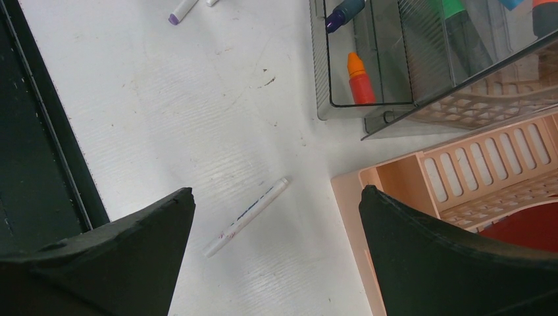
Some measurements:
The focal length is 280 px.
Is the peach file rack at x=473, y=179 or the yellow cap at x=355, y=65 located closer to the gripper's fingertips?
yellow cap
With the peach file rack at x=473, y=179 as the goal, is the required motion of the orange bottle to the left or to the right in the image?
right
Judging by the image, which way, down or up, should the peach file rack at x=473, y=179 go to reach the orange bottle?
up
